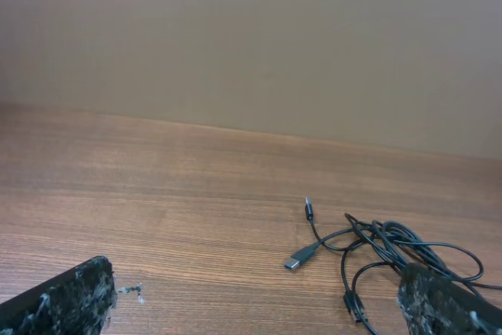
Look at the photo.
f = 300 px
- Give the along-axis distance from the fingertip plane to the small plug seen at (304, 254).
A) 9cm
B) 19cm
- B
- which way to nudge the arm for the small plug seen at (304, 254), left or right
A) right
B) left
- A
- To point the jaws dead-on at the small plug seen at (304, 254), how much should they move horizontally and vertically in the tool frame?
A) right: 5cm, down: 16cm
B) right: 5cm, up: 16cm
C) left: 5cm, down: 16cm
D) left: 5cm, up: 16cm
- A
